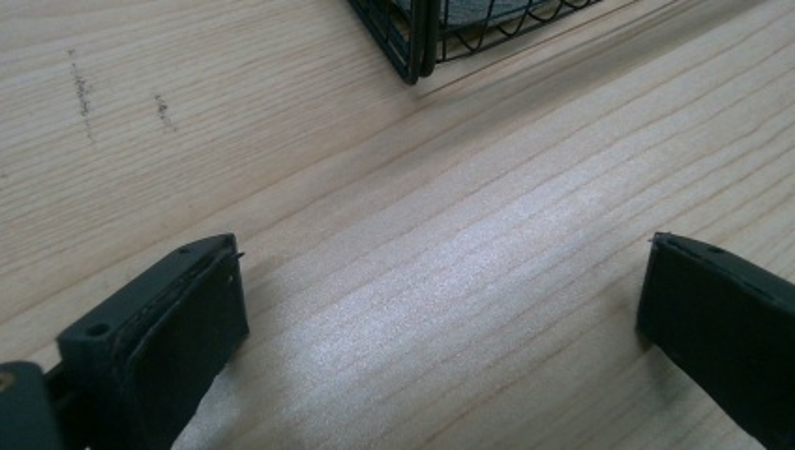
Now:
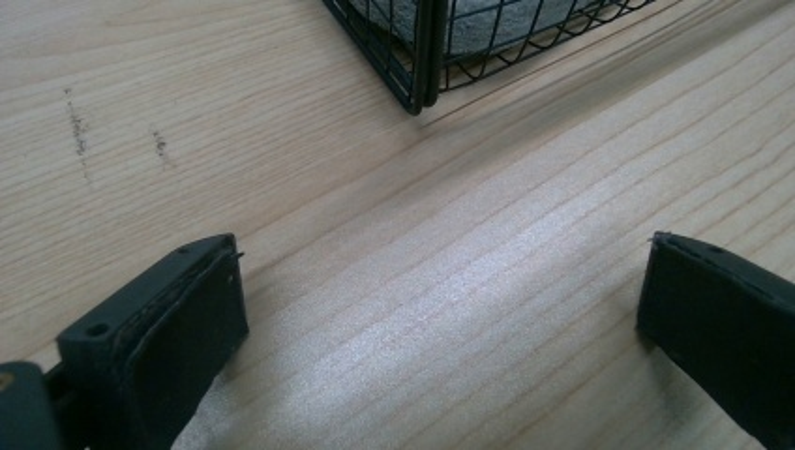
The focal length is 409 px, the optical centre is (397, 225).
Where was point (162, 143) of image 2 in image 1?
[163, 106]
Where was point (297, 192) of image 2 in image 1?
[294, 157]
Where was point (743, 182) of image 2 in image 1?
[735, 162]
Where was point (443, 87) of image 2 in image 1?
[440, 57]
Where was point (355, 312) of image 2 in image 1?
[346, 274]
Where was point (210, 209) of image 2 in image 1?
[209, 171]
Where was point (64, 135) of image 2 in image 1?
[68, 96]
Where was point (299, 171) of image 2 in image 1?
[296, 137]
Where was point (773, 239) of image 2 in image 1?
[760, 217]
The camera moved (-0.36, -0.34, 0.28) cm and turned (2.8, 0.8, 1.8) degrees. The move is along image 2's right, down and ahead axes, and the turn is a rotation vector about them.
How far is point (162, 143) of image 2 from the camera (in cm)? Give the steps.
Match in image 1: (163, 106)
Lens distortion: small
Corrected for the turn = (163, 106) rotated by (-2.8, -0.8, -1.8) degrees = (155, 134)
Shift in y = 134 - 143 = -9 px, too small to triangulate
Depth ~ 12.0 cm
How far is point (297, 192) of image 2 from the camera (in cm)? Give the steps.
Match in image 1: (294, 157)
Lens distortion: small
Corrected for the turn = (294, 157) rotated by (-2.8, -0.8, -1.8) degrees = (287, 181)
Shift in y = 181 - 192 = -11 px
Pixels from centre = 181 - 225 = -44 px
Depth = (focal length * move down - pixels from centre * move ahead) / shift = (409 * (-0.34) - (-44) * 0.28) / (-11) = (-139.06 - (-12.32)) / (-11) = -126.74 / (-11) = 11.5 cm
